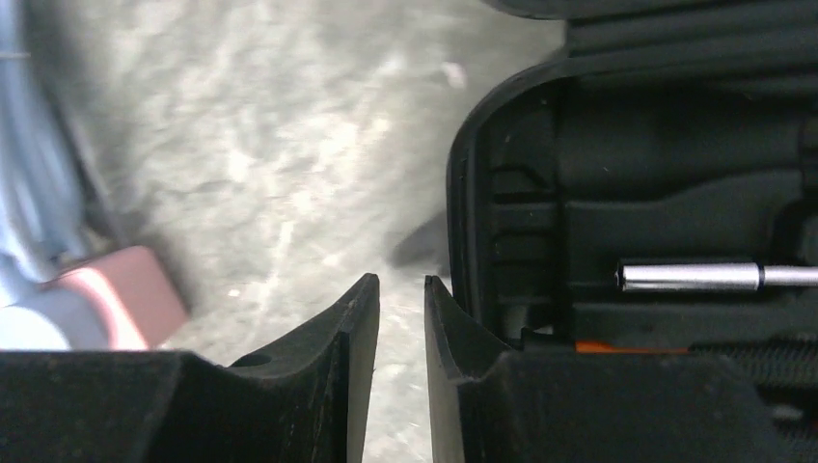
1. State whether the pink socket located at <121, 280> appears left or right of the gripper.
Left.
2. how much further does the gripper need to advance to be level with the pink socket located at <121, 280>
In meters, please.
0.008 m.
